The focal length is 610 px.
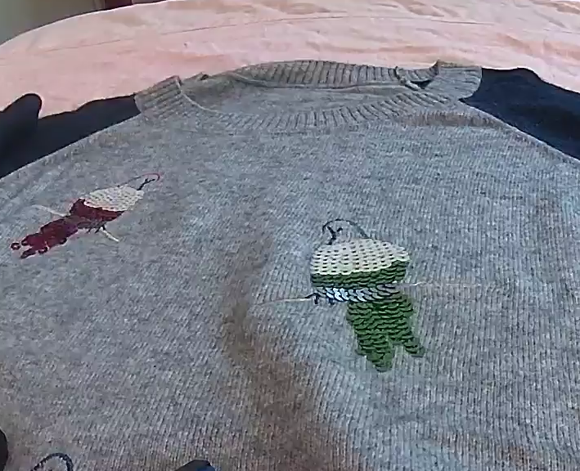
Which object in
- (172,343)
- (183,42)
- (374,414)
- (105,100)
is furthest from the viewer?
(183,42)

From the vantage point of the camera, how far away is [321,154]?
0.29 metres

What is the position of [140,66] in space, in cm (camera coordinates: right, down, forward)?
(-12.6, -13.9, 48.2)

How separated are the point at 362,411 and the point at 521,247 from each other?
0.10 metres

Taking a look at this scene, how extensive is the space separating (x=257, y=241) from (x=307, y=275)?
0.03 meters

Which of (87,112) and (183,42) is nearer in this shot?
(87,112)

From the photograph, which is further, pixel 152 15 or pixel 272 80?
pixel 152 15

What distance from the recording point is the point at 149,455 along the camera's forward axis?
0.16m

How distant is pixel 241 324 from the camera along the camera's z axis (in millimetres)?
192

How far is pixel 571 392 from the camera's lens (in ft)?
0.49

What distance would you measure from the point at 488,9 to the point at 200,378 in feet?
1.66

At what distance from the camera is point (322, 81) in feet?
1.25

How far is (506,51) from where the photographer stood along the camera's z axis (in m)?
0.41

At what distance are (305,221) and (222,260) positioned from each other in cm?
3.7

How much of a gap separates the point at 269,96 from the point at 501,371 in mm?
250

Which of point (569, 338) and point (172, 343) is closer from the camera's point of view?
point (569, 338)

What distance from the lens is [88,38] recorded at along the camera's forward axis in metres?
0.63

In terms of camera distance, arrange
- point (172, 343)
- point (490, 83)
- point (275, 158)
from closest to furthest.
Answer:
point (172, 343), point (275, 158), point (490, 83)

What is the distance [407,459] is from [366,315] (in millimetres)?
60

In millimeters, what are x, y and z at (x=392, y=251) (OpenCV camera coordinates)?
(37, 6, 217)

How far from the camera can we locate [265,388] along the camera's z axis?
167 millimetres

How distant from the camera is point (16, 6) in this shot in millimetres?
1185

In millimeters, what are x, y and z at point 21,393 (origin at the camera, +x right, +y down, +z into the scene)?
(-90, 47, 182)
